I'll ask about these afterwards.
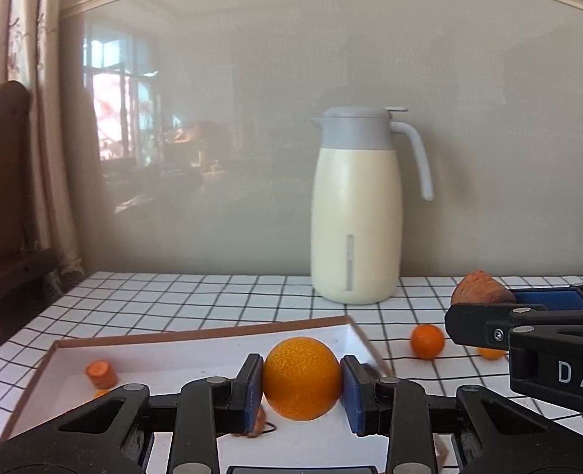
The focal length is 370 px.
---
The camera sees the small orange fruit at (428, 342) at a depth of 380 millimetres.
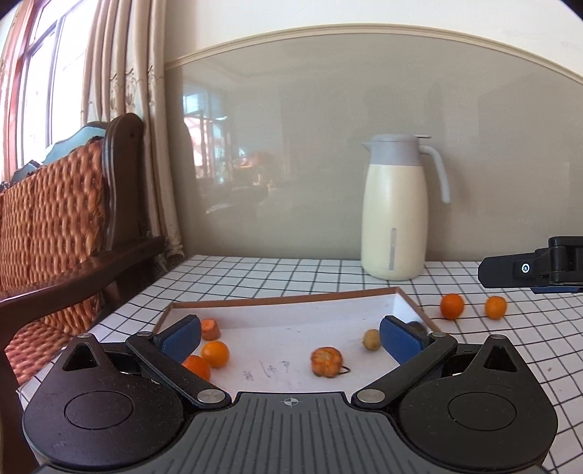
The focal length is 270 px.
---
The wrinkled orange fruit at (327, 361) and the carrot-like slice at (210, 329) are 159 millimetres apart.
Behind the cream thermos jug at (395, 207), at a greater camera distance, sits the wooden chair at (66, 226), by 104 millimetres.
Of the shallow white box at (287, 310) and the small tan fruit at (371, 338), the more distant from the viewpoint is the shallow white box.
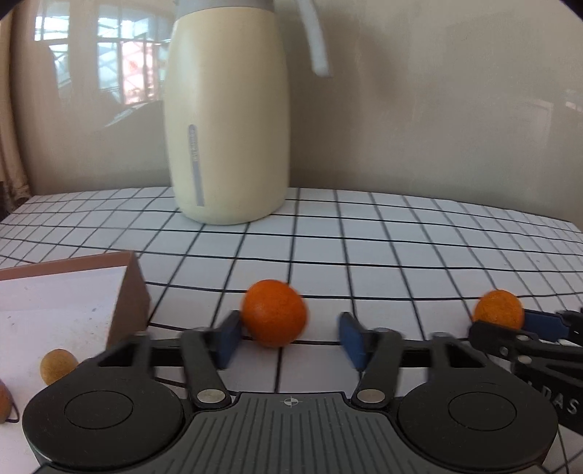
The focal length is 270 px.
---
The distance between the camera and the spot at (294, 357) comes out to 155 millimetres.
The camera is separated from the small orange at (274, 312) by 143 millimetres.
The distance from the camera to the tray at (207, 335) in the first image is 380 millimetres.
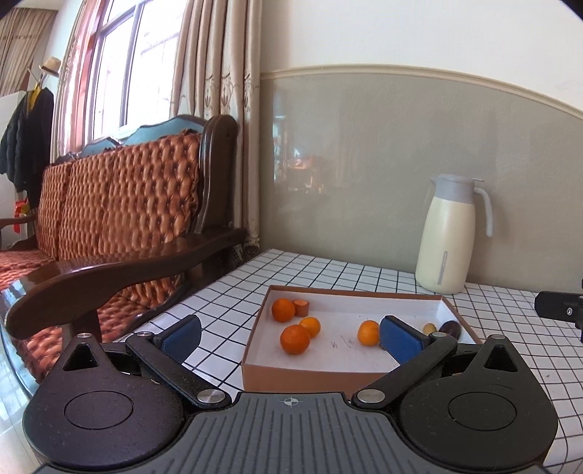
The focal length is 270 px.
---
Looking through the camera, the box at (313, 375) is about 282 millimetres away.
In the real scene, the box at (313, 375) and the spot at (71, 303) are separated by 374 millimetres, point to point.
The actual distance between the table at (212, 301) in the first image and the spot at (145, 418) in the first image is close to 482 millimetres.
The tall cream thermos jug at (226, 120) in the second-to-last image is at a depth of 215 millimetres.
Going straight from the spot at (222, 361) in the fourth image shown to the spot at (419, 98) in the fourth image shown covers 763 millimetres.
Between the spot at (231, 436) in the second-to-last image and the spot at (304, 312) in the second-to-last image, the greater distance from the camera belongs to the spot at (304, 312) in the second-to-last image.
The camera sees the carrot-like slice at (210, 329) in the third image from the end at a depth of 341 millimetres.
